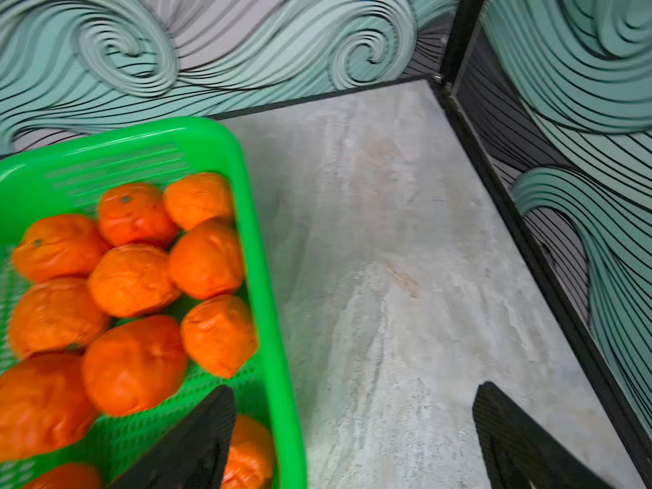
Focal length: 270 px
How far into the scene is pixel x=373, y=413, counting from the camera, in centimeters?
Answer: 26.9cm.
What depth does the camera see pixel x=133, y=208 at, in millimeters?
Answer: 298mm.
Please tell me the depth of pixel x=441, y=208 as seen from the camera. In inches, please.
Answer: 14.3in.
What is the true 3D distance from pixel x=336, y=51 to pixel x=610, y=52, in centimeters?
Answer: 33.7cm.
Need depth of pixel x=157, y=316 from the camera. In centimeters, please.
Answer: 27.0cm.
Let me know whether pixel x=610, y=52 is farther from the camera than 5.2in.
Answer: Yes.
